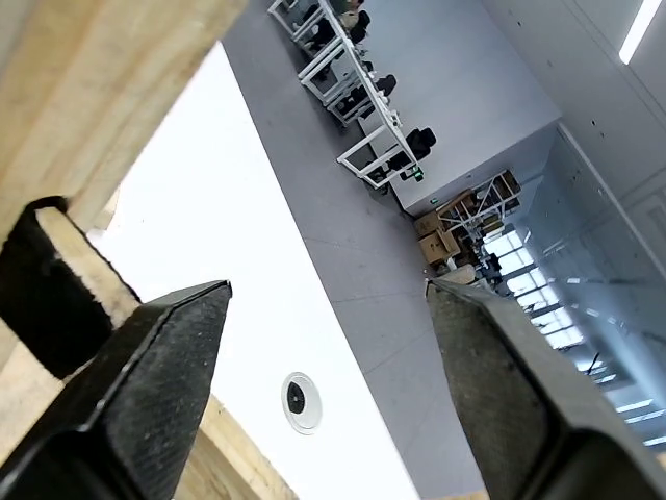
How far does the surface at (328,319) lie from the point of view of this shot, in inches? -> about 15.6 inches
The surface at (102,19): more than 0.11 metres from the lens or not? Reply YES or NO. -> NO
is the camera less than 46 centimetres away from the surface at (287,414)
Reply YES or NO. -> YES
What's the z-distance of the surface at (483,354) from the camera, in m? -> about 0.067 metres
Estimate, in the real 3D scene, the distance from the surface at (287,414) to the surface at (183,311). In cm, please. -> about 23.5 centimetres
